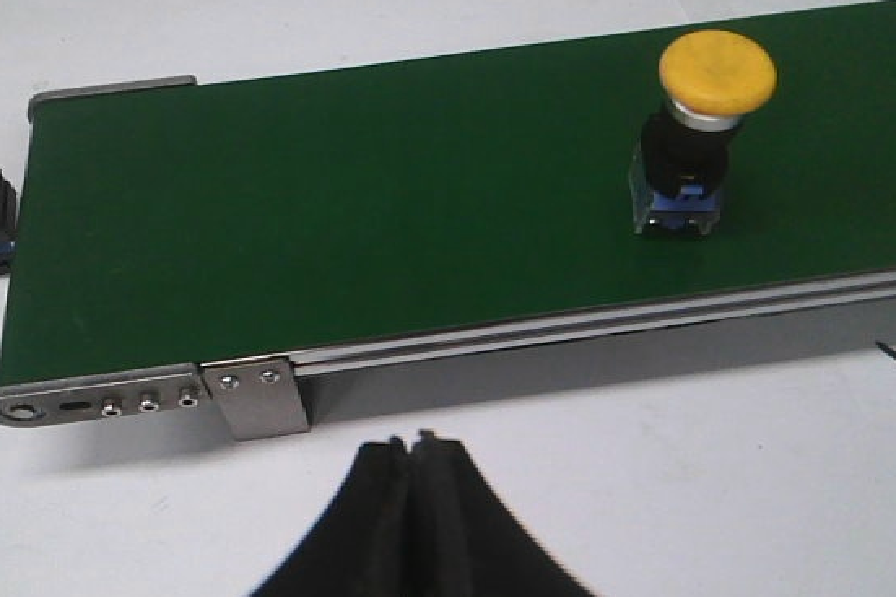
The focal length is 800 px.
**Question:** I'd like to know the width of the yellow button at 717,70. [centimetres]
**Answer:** ~3.9 cm.

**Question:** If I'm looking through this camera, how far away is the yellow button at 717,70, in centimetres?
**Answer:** ~27.2 cm.

